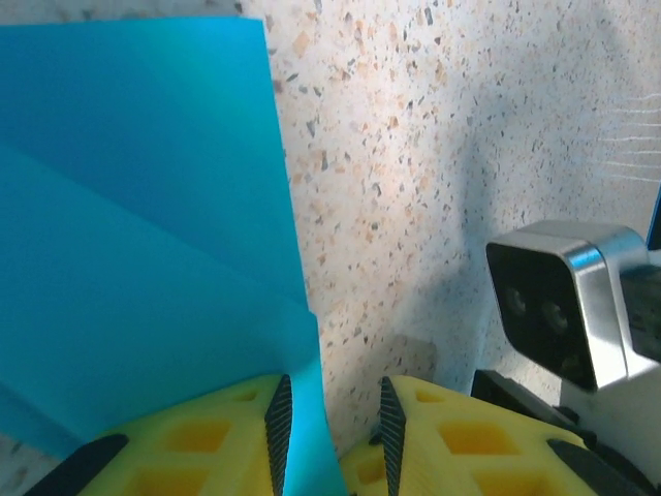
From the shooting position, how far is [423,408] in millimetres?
72

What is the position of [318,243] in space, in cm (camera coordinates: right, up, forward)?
(-0.3, 0.1, 10.2)

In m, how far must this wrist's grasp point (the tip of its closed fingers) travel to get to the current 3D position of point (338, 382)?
0.027

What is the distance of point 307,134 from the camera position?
0.305ft

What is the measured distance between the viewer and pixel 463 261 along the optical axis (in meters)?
0.159

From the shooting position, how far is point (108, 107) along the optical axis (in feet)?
0.210

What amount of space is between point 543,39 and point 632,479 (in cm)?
16.4

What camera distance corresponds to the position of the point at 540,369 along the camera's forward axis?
0.876ft

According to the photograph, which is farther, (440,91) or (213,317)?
(440,91)

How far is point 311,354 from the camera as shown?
4.01 inches

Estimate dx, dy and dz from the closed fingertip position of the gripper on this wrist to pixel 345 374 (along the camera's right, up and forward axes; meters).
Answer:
(0.003, -0.004, 0.028)

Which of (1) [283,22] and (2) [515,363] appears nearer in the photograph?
(1) [283,22]

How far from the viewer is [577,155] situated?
232 millimetres

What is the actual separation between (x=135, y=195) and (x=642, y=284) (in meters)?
0.110

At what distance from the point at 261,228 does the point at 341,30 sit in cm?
5.1

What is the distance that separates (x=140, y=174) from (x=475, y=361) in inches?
6.69

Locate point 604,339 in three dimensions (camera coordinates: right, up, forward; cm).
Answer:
(7.0, -2.3, 10.2)

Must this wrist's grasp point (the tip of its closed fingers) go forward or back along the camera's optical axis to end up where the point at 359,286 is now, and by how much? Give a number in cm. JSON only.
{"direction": "forward", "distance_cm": 2.4}

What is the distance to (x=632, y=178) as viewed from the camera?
1.144ft

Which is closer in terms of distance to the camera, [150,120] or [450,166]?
[150,120]

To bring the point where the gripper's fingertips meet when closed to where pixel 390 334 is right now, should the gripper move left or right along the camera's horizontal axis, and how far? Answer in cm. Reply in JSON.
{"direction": "right", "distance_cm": 1.9}

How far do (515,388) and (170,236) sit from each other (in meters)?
0.138

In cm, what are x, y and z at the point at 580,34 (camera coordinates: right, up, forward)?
(12.4, 10.6, 19.7)

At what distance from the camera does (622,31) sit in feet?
0.796

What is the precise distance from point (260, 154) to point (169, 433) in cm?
5.4

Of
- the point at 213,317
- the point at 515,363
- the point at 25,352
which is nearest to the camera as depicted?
the point at 25,352

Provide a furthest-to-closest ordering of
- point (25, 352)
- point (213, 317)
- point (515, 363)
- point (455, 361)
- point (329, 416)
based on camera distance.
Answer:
point (515, 363), point (455, 361), point (329, 416), point (213, 317), point (25, 352)
